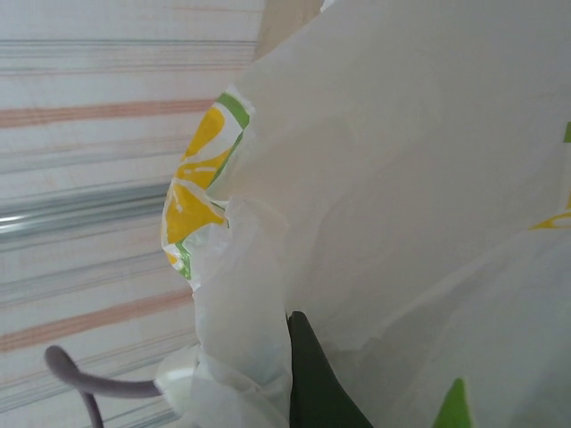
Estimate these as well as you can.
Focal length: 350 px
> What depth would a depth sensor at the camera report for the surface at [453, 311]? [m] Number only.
0.201
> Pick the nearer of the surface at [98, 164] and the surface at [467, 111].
surface at [467, 111]
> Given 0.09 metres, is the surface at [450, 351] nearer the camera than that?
no
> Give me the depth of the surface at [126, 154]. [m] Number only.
0.721
